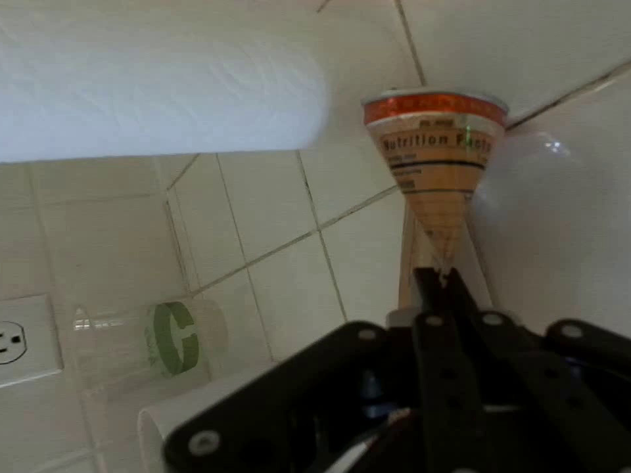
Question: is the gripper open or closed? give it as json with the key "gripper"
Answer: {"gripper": "closed"}

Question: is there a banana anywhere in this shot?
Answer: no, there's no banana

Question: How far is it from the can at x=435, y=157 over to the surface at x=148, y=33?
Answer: Just about 0.10 metres.

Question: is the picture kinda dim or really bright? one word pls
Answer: dim

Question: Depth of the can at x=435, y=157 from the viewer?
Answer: Approximately 0.15 metres.

